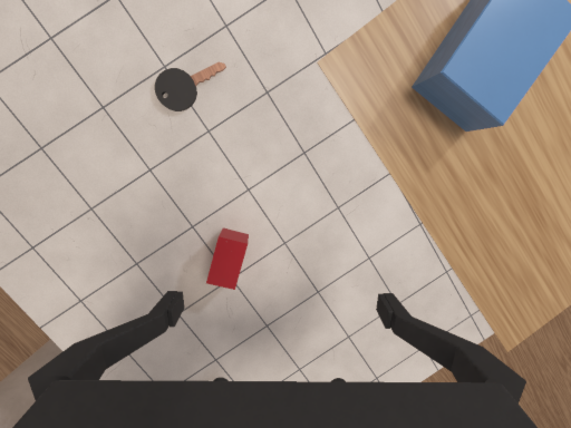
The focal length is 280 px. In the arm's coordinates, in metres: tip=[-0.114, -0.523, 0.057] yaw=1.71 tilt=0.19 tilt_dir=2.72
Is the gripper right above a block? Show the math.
Block: pixel (228, 259)
Spot straight below the gripper: (270, 251)
Error right in the image ≈ -0.030 m
Error up in the image ≈ 0.003 m
Image right, in the arm's axes = (cos(yaw), sin(yaw)) = (cos(1.71), sin(1.71)) = (-0.139, 0.990)
Image up, in the arm's axes = (-sin(yaw), cos(yaw)) = (-0.990, -0.139)
Move = error right × image right + error up × image up = -0.030 × (-0.139, 0.990) + 0.003 × (-0.990, -0.139) = (0.001, -0.030) m
New position = tip + move = (-0.114, -0.523) + (0.001, -0.030) = (-0.113, -0.553) m
Length of the move = √(0.001² + (-0.030)²) = 0.030 m
Lined up (within 0.02 m)? 0.030 ≥ 0.02, so no
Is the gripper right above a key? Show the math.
Key: pixel (182, 86)
Spot straight below the gripper: (270, 251)
Error right in the image ≈ -0.058 m
Error up in the image ≈ 0.116 m
Image right, in the arm's axes = (cos(yaw), sin(yaw)) = (cos(1.71), sin(1.71)) = (-0.139, 0.990)
Image up, in the arm's axes = (-sin(yaw), cos(yaw)) = (-0.990, -0.139)
Move = error right × image right + error up × image up = -0.058 × (-0.139, 0.990) + 0.116 × (-0.990, -0.139) = (-0.107, -0.074) m
New position = tip + move = (-0.114, -0.523) + (-0.107, -0.074) = (-0.221, -0.597) m
Length of the move = √((-0.107)² + (-0.074)²) = 0.130 m
Lined up (within 0.02 m)? 0.130 ≥ 0.02, so no
